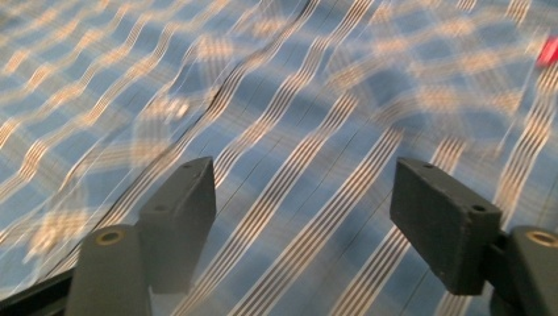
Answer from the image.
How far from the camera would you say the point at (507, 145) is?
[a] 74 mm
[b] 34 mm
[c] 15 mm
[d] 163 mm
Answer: d
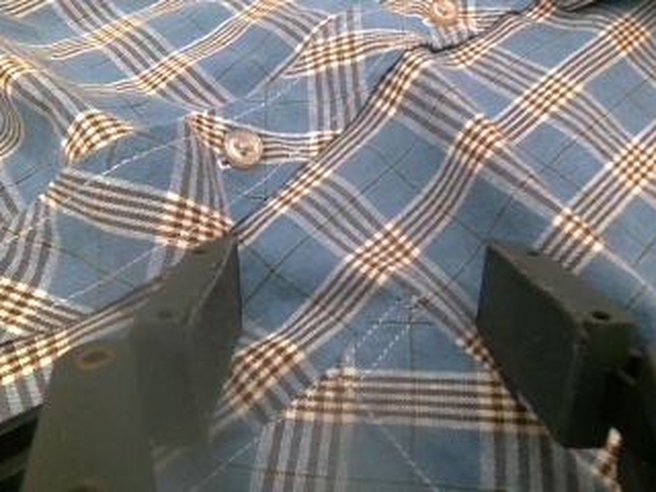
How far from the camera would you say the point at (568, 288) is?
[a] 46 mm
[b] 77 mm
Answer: b
